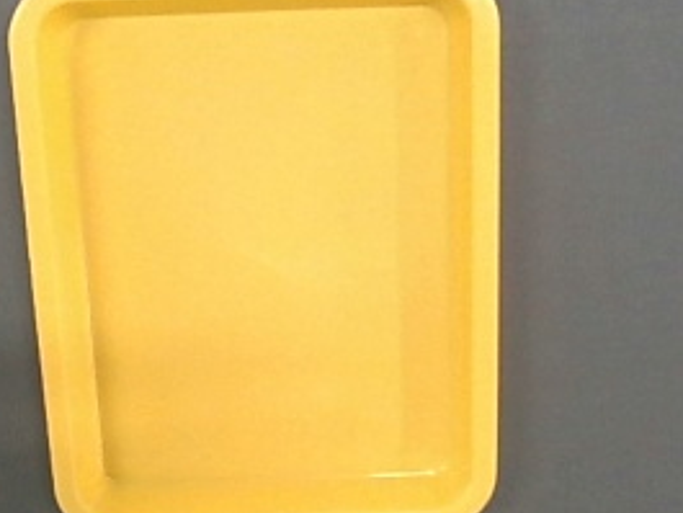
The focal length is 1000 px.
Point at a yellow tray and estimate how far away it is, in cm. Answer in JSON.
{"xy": [261, 148], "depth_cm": 57.7}
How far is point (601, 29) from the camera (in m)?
0.563
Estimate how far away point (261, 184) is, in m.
0.582
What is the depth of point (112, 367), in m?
0.608
